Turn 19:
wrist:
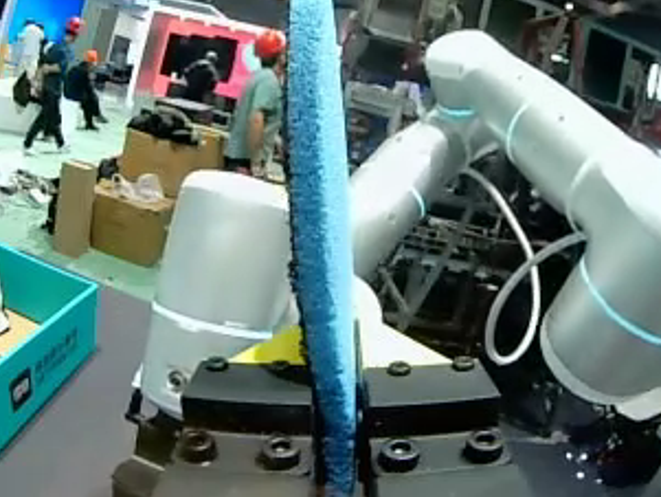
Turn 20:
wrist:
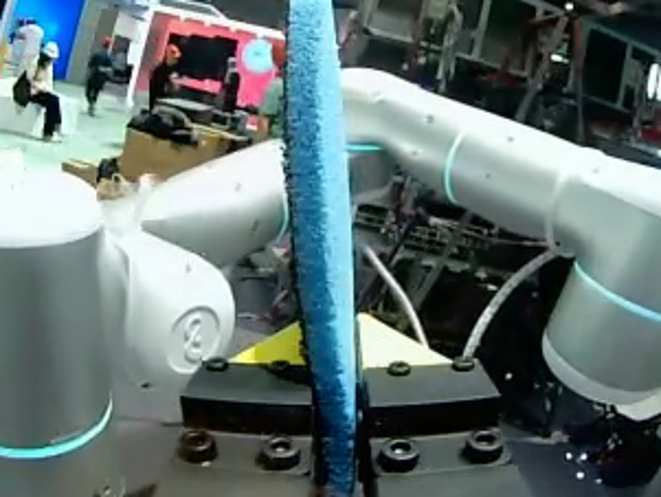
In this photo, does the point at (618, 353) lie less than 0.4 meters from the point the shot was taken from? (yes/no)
Yes.
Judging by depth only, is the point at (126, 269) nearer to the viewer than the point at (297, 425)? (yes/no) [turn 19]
No.
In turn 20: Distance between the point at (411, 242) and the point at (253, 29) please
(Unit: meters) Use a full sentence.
Taking depth into account, the point at (411, 242) and the point at (253, 29) are 5.16 meters apart.
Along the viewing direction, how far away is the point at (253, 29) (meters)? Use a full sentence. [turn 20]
Along the camera's viewing axis, the point at (253, 29) is 6.18 meters out.
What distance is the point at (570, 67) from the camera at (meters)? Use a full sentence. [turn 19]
The z-distance from the camera to the point at (570, 67) is 1.98 meters.
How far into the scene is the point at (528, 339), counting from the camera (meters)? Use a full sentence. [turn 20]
The point at (528, 339) appears at a camera distance of 2.45 meters.
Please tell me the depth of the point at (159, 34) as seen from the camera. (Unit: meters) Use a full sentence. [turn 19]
The depth of the point at (159, 34) is 6.07 meters.
